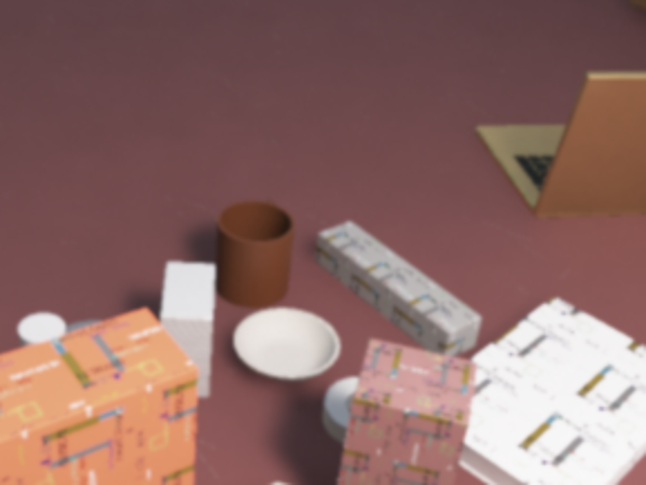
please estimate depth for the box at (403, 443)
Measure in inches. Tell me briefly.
Its depth is about 26.5 inches.

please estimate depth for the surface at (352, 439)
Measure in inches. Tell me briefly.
Its depth is about 26.8 inches.

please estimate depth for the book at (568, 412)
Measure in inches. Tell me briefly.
Its depth is about 32.8 inches.

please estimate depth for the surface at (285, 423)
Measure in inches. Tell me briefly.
Its depth is about 32.3 inches.

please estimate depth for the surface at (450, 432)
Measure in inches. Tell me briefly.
Its depth is about 25.9 inches.

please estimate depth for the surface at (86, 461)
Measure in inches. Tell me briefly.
Its depth is about 21.4 inches.

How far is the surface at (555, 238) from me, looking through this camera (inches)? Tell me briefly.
43.7 inches, roughly.

